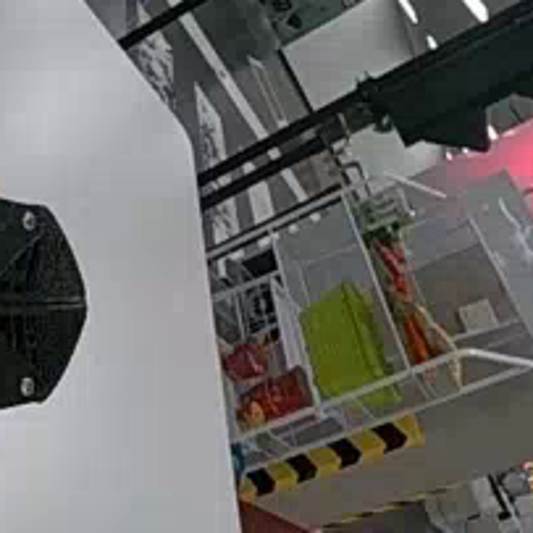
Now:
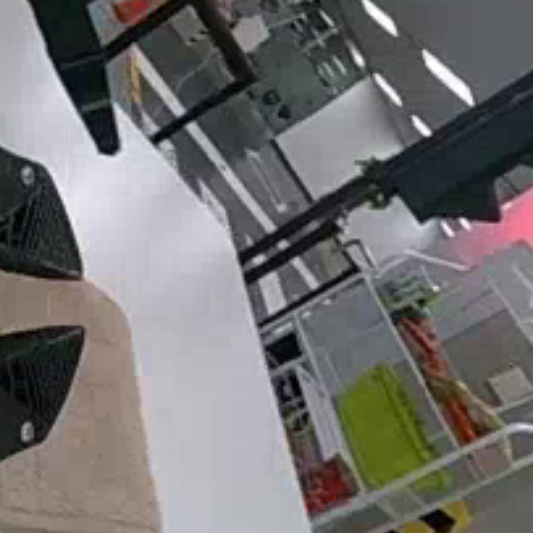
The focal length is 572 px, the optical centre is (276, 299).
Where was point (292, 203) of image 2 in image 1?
[294, 118]
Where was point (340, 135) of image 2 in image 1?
[350, 49]
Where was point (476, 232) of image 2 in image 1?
[466, 161]
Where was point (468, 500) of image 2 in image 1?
[419, 417]
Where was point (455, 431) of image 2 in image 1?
[409, 352]
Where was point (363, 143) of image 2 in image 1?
[370, 59]
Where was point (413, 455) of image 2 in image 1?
[366, 371]
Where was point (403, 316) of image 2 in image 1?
[375, 237]
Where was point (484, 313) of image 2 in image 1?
[461, 243]
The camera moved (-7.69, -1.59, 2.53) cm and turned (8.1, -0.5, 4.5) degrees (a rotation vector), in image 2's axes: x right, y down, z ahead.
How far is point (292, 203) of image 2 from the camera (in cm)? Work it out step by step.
Same point in image 1: (294, 118)
Lens distortion: small
Corrected for the turn = (294, 118) rotated by (-8.1, 0.5, -4.5) degrees = (288, 203)
Disparity in x = 288 - 292 = -4 px, too small to triangulate
Depth ≈ 741.8 cm
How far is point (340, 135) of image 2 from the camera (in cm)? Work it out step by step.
Same point in image 1: (350, 49)
Lens distortion: small
Corrected for the turn = (350, 49) rotated by (-8.1, 0.5, -4.5) degrees = (335, 135)
Disparity in x = 335 - 340 = -5 px, too small to triangulate
Depth ≈ 730.9 cm
